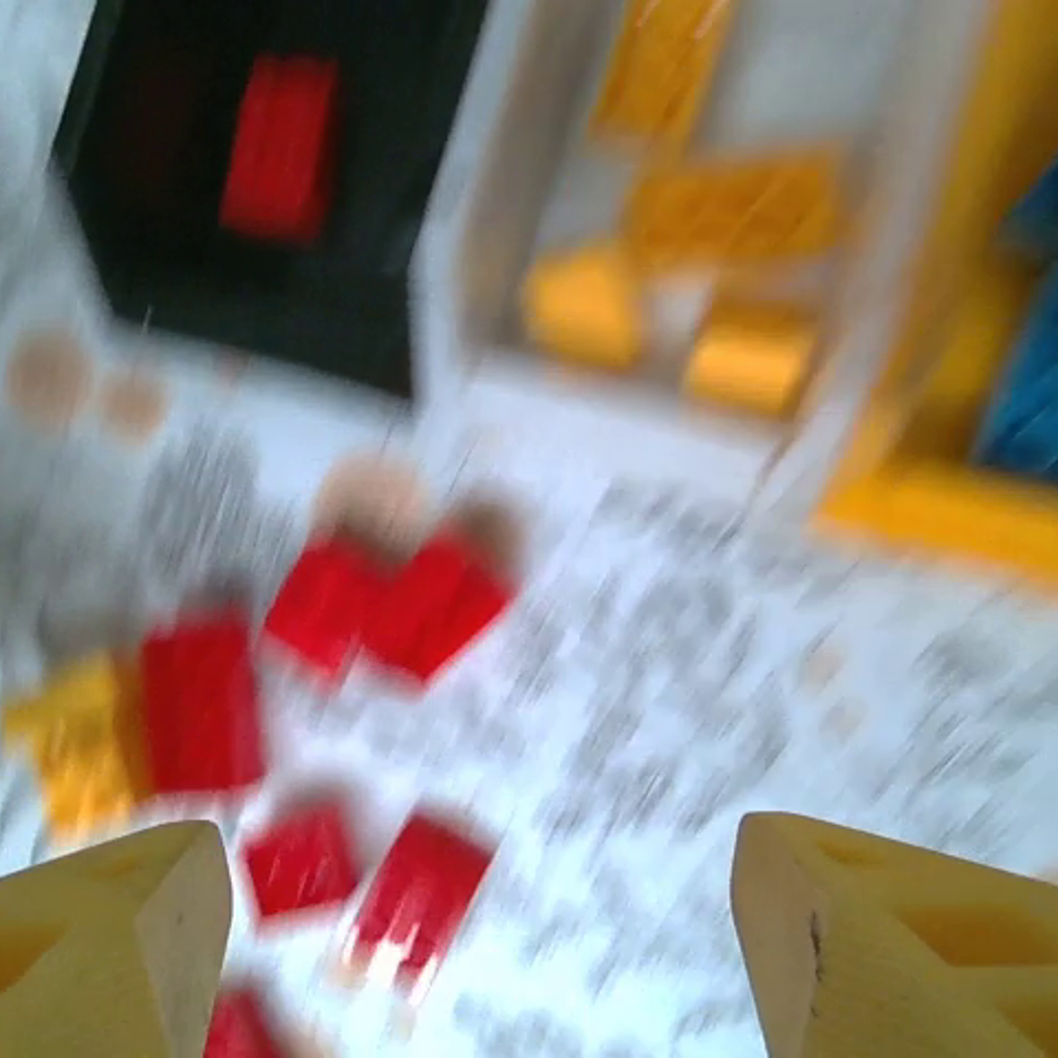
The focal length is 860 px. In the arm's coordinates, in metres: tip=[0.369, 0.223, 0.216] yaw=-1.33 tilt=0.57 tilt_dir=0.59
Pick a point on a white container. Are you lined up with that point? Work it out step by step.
White container: at (869, 76)
Spot straight below the gripper: (605, 685)
Offset right in the picture ≈ 0.094 m
Offset up in the picture ≈ 0.196 m
Picture right, in the arm's axes = (cos(yaw), sin(yaw)) = (cos(-1.33), sin(-1.33)) = (0.238, -0.971)
Picture up, in the arm's axes = (-sin(yaw), cos(yaw)) = (0.971, 0.238)
Move = offset right × picture right + offset up × picture up = 0.094 × (0.238, -0.971) + 0.196 × (0.971, 0.238) = (0.213, -0.045) m
New position = tip + move = (0.369, 0.223) + (0.213, -0.045) = (0.582, 0.178) m
Length of the move = √(0.213² + (-0.045)²) = 0.218 m
Lined up (within 0.02 m)? 0.218 ≥ 0.02, so no
